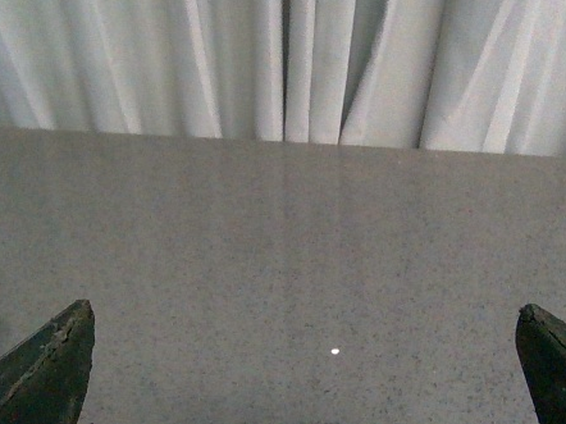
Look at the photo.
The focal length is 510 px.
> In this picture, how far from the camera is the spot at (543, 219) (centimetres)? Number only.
52.3
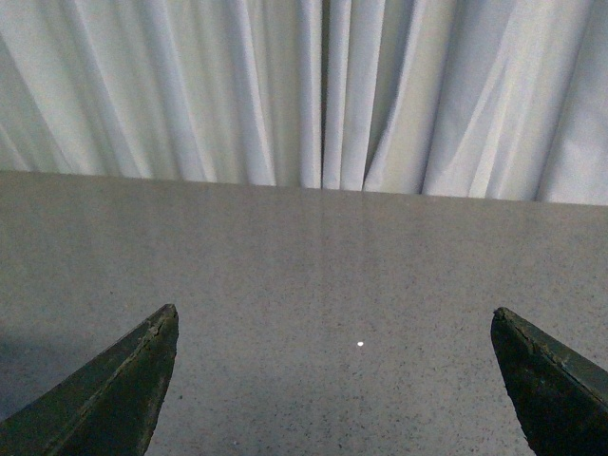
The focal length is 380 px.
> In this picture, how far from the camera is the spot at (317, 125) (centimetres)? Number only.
62.4
